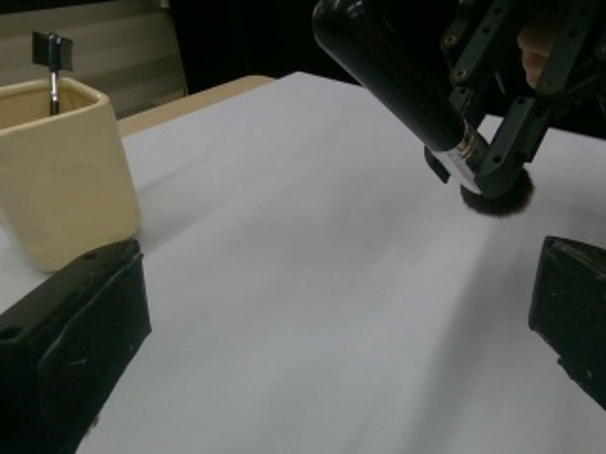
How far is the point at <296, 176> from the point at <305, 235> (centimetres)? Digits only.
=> 9.2
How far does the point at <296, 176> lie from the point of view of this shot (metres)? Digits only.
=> 0.401
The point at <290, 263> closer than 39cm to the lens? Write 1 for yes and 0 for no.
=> 1
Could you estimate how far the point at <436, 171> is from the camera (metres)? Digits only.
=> 0.195
